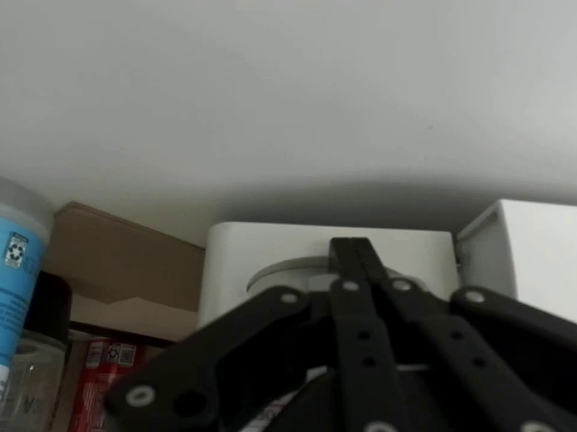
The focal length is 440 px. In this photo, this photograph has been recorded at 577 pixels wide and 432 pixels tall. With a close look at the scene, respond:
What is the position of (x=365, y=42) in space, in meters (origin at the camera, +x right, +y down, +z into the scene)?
(0.020, -0.046, 0.117)

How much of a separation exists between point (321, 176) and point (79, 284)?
0.200 metres

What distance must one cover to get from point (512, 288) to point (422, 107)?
7.7cm

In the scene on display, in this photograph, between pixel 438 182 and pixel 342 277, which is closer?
pixel 342 277

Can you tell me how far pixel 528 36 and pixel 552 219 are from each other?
0.287 ft

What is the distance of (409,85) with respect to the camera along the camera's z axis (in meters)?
0.130

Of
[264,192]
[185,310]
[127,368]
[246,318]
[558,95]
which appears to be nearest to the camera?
[246,318]

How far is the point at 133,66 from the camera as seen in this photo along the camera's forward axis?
12.5 centimetres

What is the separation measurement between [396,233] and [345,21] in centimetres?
9.8

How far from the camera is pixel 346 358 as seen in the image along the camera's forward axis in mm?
90

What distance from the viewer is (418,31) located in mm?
114

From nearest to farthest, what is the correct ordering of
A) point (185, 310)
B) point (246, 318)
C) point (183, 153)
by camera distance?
1. point (246, 318)
2. point (183, 153)
3. point (185, 310)

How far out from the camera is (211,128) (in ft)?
0.488

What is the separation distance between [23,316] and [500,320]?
0.597 ft

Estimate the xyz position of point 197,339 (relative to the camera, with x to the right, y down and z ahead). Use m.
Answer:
(-0.021, 0.029, 0.102)

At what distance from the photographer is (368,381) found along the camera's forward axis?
3.21 inches

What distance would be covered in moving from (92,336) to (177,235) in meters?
0.264

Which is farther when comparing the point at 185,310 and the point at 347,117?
the point at 185,310

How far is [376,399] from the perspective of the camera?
0.249 feet

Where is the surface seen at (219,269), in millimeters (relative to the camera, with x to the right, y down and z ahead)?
(-27, 21, 172)

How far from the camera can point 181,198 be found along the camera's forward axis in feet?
0.629

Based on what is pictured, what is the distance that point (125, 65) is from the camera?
12.4 cm
